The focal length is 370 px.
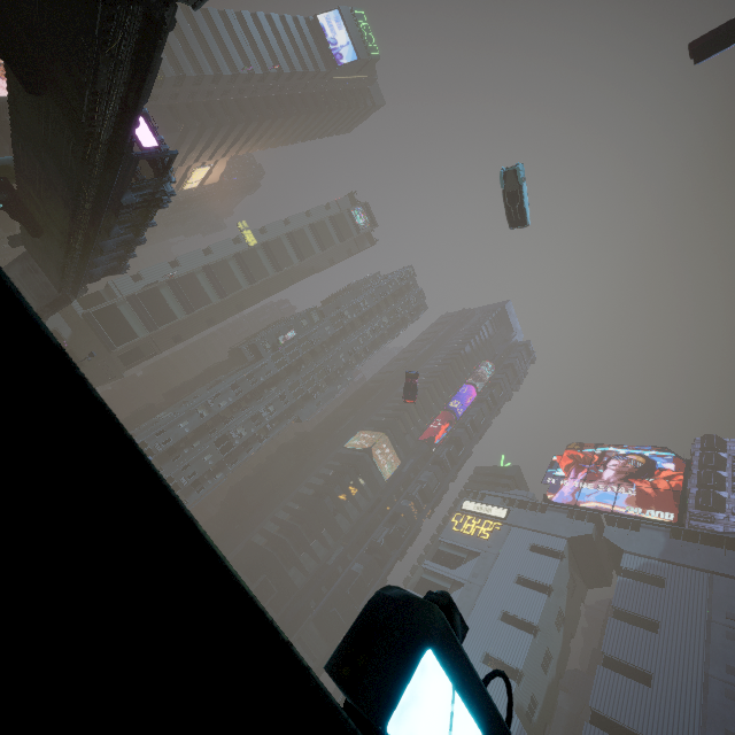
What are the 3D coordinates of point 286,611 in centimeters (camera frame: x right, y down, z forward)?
(-1315, 3964, 5969)

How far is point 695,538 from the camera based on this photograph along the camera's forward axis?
166 feet

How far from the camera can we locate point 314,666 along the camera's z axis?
59281 mm

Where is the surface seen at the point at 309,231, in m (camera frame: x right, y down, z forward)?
(-11.52, -27.03, 73.00)

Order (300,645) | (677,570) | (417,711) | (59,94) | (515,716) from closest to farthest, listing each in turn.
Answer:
(417,711) → (59,94) → (515,716) → (677,570) → (300,645)

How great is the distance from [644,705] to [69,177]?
210 ft

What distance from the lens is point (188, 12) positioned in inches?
2042

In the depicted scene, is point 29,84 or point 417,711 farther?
point 29,84

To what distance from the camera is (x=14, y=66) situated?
12141mm

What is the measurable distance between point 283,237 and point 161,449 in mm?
42122

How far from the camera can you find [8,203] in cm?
2222

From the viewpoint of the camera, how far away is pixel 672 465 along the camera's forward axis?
60594 millimetres

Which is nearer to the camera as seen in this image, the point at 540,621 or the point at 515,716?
the point at 515,716

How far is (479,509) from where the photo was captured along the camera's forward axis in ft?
232

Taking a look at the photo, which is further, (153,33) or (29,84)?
(29,84)

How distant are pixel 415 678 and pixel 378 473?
78.6 meters

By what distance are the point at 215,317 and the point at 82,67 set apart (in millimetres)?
53398

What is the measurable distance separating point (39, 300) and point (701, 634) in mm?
75557

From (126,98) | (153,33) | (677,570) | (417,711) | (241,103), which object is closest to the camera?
(417,711)

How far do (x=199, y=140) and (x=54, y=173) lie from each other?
53711mm

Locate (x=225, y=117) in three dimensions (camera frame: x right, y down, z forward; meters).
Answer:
(-23.28, -40.99, 60.31)

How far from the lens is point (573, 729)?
70.9 metres

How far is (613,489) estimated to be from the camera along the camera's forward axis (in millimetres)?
61531
